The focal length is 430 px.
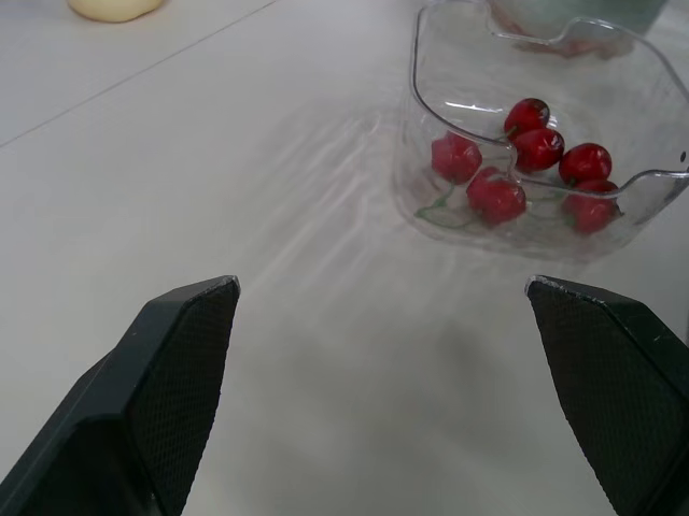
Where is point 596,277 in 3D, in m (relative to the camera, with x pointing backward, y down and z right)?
(-0.234, 0.012, 0.140)

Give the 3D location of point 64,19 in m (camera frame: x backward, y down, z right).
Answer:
(-0.340, -0.193, -0.229)

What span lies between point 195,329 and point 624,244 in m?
0.263

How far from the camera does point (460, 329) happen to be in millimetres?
203

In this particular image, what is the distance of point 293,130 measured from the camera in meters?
0.284

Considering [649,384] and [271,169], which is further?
[271,169]

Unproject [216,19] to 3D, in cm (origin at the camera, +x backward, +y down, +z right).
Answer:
(-36.9, -20.9, -11.4)

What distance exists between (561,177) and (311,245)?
172mm

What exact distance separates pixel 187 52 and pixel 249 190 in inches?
6.54

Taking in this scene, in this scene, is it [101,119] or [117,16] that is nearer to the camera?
[101,119]

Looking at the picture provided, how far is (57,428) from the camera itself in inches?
2.15

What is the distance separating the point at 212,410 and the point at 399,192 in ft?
0.654

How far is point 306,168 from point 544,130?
0.159 metres

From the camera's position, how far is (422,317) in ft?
0.676

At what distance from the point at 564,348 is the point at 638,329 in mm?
20

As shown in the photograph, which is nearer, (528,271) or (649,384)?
(649,384)

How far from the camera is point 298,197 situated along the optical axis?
0.247 m

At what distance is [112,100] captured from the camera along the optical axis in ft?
0.932

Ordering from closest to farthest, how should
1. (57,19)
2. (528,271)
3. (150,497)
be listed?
(150,497) < (528,271) < (57,19)

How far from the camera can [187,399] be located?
0.070 m

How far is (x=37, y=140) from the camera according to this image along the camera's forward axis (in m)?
0.253

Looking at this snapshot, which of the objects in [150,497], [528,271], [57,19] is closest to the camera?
[150,497]

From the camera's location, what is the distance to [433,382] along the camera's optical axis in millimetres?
181
